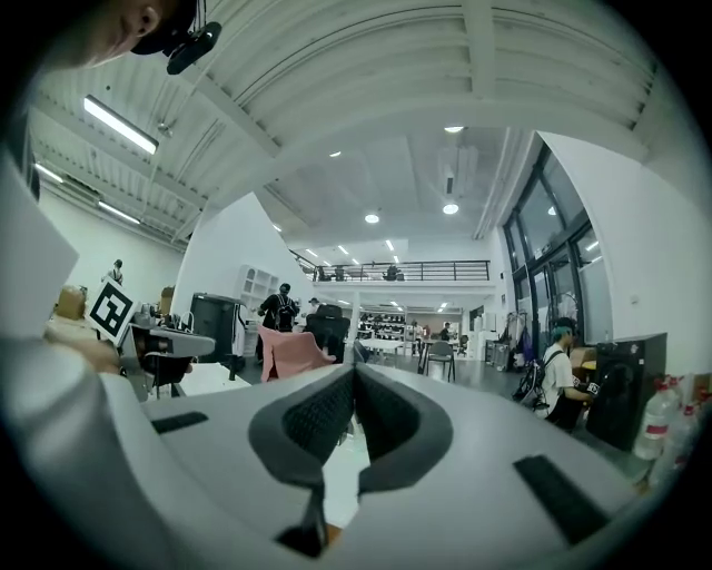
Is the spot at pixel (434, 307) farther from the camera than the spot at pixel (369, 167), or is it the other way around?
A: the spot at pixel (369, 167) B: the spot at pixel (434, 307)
B
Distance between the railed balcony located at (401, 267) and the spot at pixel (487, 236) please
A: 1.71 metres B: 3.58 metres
B
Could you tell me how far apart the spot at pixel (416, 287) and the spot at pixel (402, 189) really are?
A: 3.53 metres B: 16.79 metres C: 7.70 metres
A
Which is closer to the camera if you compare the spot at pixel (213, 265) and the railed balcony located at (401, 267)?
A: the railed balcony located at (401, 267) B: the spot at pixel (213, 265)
B
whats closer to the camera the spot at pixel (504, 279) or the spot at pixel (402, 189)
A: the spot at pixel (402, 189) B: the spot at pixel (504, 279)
B
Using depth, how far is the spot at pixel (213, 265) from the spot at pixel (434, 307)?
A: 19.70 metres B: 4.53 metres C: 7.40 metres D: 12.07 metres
C
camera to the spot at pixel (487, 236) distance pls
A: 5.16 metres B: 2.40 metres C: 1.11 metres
A
